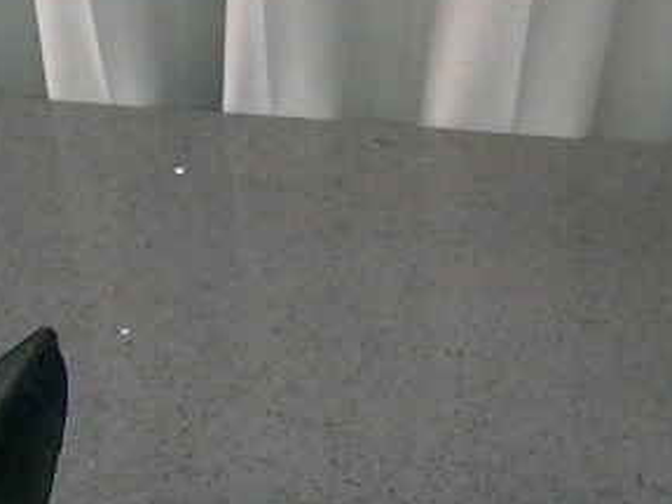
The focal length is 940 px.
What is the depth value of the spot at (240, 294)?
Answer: 0.521 m.
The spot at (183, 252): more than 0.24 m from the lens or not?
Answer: Yes.
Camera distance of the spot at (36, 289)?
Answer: 0.523 m.
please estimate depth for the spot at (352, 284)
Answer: 0.529 m.
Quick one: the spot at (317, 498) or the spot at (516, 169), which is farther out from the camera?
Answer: The spot at (516, 169).
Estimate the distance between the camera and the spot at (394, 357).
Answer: 0.481 m.
